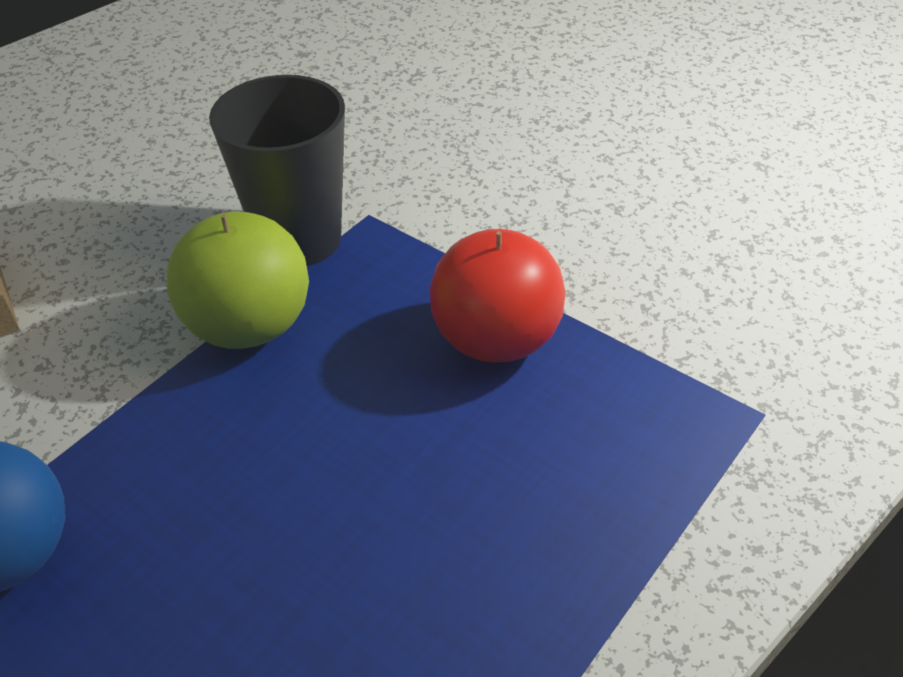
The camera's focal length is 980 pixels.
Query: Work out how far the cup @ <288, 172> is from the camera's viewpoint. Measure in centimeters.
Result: About 52.6 cm.
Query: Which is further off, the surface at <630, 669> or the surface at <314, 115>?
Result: The surface at <314, 115>.
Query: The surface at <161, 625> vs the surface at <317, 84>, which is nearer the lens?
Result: The surface at <161, 625>.
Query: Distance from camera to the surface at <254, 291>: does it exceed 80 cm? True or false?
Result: False.
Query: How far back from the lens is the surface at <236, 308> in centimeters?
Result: About 49.6 cm.
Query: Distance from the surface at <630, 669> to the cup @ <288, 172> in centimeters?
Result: About 30.3 cm.
